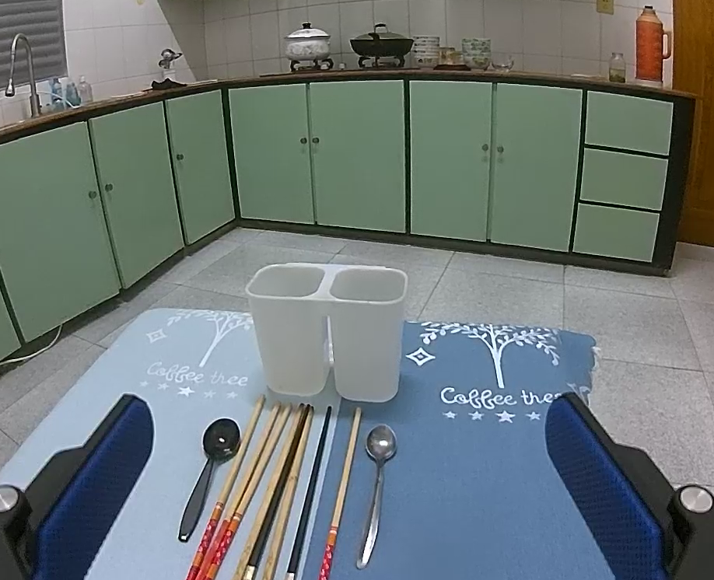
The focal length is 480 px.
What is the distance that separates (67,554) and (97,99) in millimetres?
2530

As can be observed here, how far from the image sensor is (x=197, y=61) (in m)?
2.631

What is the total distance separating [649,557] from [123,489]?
0.361ft

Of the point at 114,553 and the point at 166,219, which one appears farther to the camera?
the point at 166,219

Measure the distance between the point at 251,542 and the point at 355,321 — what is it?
21.6 cm

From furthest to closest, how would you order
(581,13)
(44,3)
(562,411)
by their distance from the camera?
(581,13), (44,3), (562,411)

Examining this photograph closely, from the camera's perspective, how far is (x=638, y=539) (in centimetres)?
6.9

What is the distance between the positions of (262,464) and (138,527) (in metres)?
0.129

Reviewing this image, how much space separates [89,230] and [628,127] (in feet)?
6.846

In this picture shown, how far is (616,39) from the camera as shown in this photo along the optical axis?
1833 millimetres

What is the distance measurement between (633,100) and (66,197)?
2.131 metres

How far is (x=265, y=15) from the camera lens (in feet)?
8.025

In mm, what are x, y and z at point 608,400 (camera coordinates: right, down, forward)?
(697, 311, 1171)

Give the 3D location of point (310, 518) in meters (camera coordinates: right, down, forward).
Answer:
(-0.037, 0.187, 0.356)

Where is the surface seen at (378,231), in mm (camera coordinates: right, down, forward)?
(100, -273, 2213)

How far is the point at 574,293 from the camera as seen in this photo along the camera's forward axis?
67.11 inches

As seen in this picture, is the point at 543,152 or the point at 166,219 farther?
the point at 166,219

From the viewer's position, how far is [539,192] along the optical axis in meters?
1.834

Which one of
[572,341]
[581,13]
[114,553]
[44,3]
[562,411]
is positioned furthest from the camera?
[581,13]

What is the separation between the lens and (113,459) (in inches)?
3.56

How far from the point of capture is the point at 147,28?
7.197ft

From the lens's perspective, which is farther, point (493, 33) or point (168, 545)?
point (493, 33)

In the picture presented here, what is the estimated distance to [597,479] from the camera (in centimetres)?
8.8
